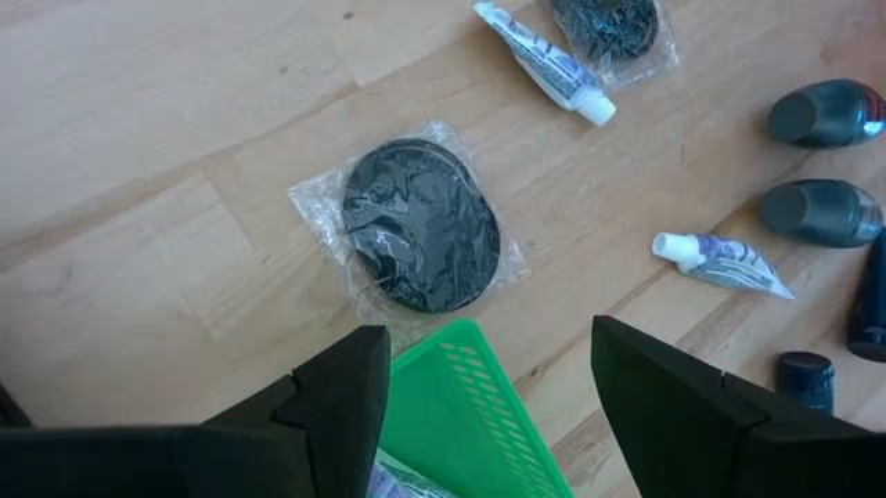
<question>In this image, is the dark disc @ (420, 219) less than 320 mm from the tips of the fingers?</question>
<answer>Yes.</answer>
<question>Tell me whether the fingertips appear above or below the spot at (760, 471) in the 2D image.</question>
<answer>Above.</answer>
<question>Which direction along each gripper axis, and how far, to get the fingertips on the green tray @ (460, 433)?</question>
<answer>Left: 3 mm, down: 126 mm and forward: 106 mm.</answer>
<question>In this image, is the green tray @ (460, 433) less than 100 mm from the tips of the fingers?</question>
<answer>No.</answer>
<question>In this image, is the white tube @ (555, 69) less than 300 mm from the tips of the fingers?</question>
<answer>Yes.</answer>
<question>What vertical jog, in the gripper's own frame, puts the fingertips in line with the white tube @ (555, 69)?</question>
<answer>Up: 67 mm.</answer>
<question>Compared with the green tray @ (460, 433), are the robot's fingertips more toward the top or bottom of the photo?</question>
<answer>Top.</answer>
